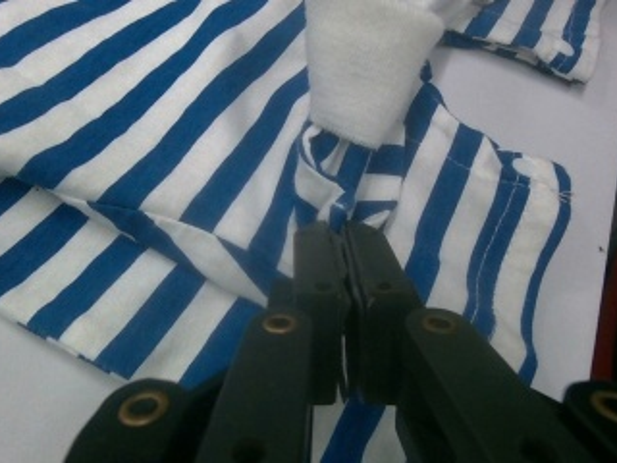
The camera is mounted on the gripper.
### So how far away from us is the spot at pixel x=500, y=91 in this picture, in meters?
0.168 m

### For this image, is the camera closer to the spot at pixel x=205, y=161 or not, when compared with the spot at pixel x=137, y=319? Return a boolean.
false

### How far is the spot at pixel x=392, y=116 from where the picture was taken, in meters?
0.115 m

